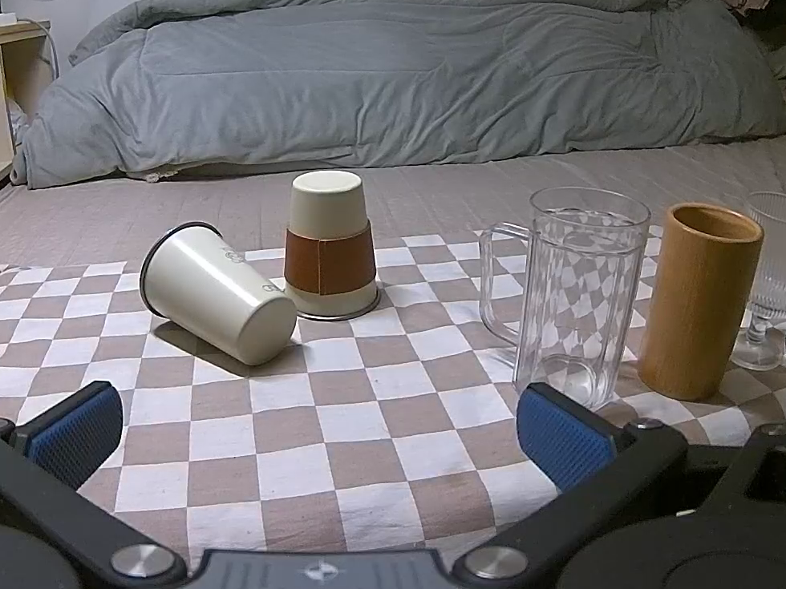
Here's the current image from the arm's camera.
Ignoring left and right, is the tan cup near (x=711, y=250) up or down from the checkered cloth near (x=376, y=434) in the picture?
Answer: up
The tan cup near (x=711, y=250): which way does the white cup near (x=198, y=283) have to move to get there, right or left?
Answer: right
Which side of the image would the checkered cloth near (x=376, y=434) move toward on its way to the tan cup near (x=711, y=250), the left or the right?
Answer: right
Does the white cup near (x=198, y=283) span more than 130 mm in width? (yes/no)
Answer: no
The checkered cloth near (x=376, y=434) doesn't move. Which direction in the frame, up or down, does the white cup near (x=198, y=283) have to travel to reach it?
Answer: down
